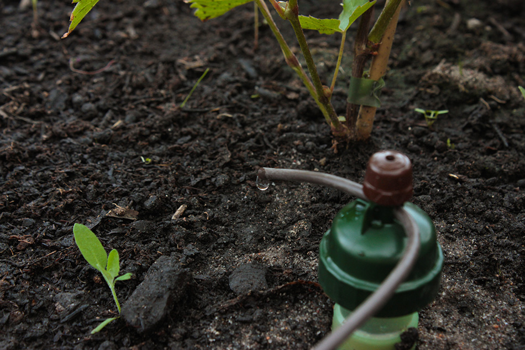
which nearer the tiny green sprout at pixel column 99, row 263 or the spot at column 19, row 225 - the tiny green sprout at pixel column 99, row 263
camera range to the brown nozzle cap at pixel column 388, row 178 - 20 centimetres
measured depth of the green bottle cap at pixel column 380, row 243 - 21 centimetres
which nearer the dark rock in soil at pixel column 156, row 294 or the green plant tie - the dark rock in soil
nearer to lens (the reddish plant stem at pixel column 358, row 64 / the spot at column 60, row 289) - the spot at column 60, row 289
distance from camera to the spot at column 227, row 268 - 28 centimetres
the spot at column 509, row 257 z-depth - 28 centimetres
